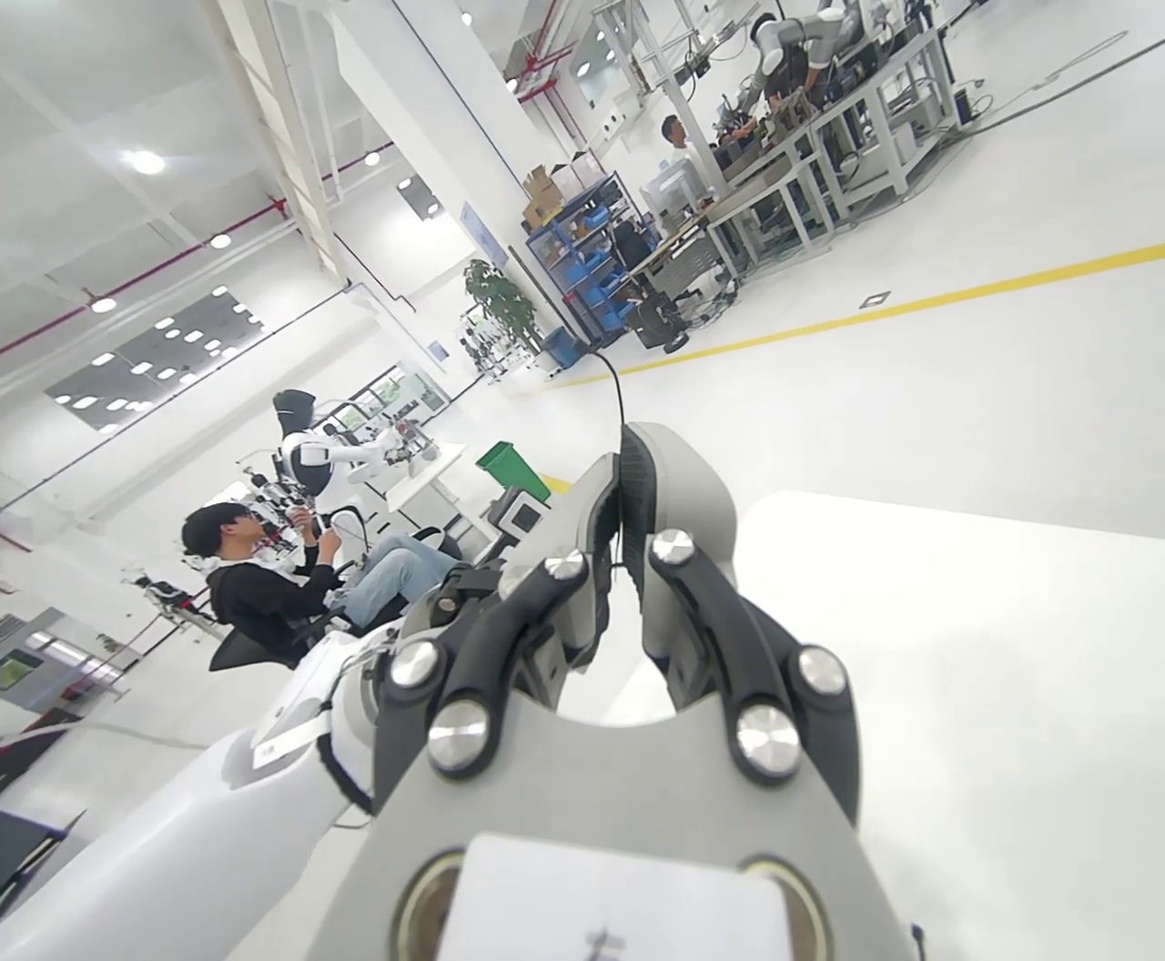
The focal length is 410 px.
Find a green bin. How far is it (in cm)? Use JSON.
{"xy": [503, 461], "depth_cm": 252.6}
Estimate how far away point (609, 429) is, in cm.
301.2
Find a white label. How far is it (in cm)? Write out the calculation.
Location: (528, 899)
Opposite edges: (454, 897), (782, 897)
Size in pixels = 782 - 454 = 328 px
Real size: about 3.5 cm
Depth = focal length * real size / size in pixels = 410 * 3.5 / 328 = 4.4 cm
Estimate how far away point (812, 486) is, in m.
1.47
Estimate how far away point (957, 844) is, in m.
0.24
